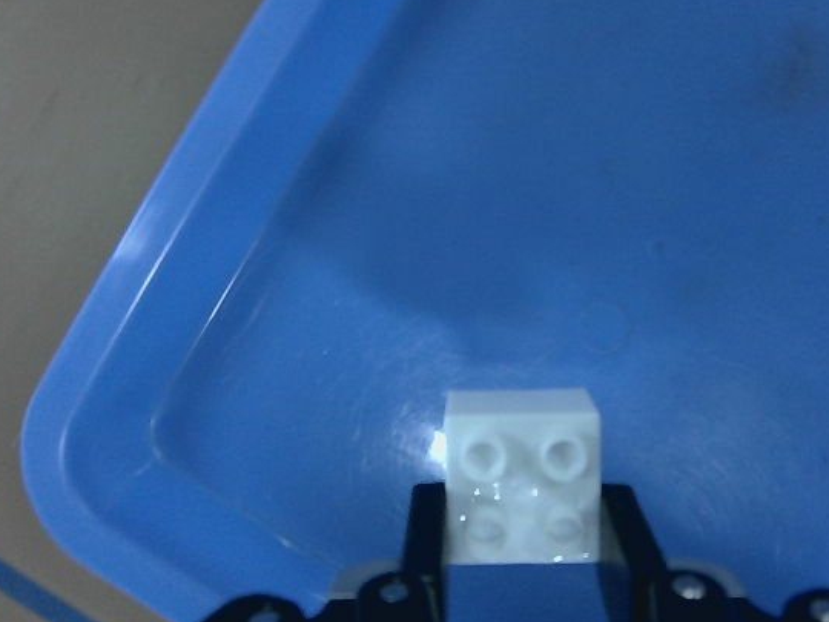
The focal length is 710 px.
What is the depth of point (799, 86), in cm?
21.4
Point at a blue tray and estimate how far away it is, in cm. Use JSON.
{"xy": [625, 146], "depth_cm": 21.8}
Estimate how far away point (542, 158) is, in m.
0.220
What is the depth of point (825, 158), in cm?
21.5
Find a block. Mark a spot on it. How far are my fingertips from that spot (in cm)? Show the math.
Where the fingertips would meet: at (528, 521), depth ≈ 16.0 cm
Block: at (522, 447), depth ≈ 14.1 cm
Ahead = object depth − fingertip depth = 14.1 − 16.0 = -1.9 cm
Right of the fingertips ≈ -0.3 cm
Down from the fingertips ≈ -2.1 cm
Distance = √(ahead² + right² + down²) = √((-1.9)² + (-0.3)² + (-2.1)²) = 2.8 cm
